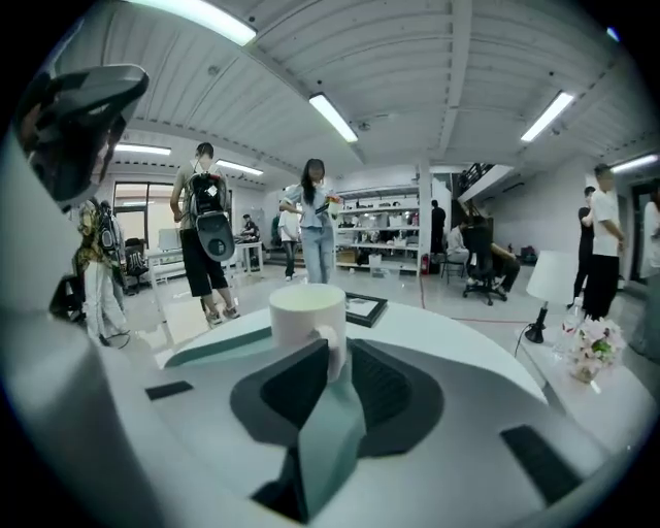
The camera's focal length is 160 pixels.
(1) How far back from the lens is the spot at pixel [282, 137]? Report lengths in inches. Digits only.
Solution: 100.2
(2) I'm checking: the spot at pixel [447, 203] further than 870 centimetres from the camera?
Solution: no
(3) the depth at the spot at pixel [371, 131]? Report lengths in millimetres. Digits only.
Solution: 2439
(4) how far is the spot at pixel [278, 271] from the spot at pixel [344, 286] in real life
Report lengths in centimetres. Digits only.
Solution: 199.2
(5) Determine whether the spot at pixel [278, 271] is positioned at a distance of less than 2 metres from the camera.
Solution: no
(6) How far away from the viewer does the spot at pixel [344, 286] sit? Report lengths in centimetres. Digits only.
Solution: 263.7
